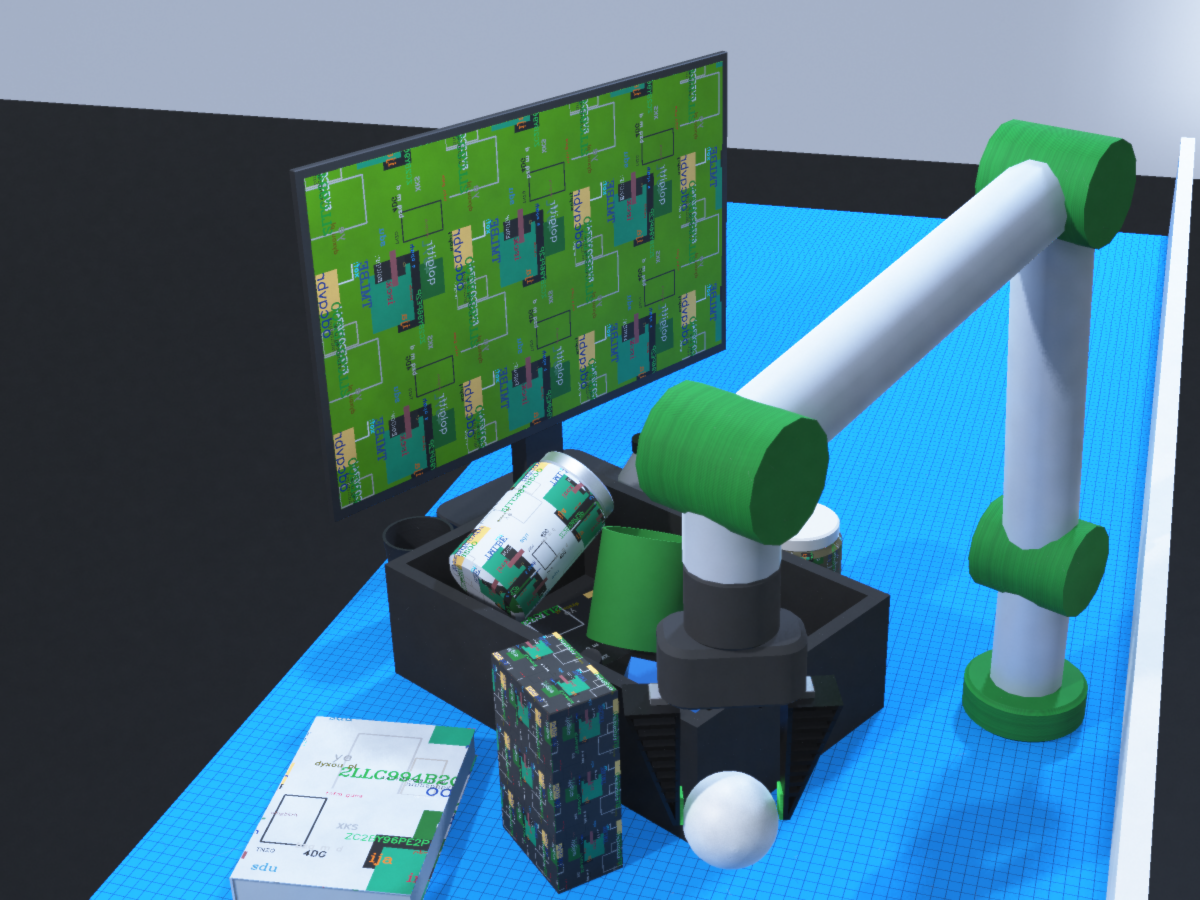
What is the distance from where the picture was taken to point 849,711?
1.466 meters

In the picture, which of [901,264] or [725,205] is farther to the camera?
[725,205]

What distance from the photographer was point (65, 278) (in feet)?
16.393

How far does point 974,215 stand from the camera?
3.848 feet

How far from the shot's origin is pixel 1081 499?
1850mm

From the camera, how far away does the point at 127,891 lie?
1319mm

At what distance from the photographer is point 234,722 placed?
9.657 ft

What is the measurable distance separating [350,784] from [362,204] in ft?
1.750

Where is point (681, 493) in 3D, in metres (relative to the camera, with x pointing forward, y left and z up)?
(1.022, -0.050, -0.027)

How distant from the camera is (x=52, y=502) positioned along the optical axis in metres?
3.710

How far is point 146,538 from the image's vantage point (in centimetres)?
355.0

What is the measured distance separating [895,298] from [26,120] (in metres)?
6.188

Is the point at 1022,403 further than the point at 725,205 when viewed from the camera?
No

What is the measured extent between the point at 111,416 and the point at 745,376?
2387 mm

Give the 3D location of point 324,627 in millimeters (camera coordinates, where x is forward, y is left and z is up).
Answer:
(3214, 534, -344)

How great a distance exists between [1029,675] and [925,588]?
0.829 feet

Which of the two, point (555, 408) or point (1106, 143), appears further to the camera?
point (555, 408)
